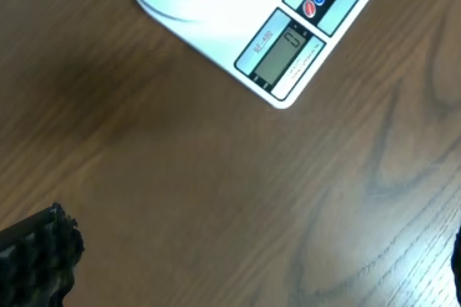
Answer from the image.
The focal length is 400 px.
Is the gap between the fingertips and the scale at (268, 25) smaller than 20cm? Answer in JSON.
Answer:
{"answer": false}
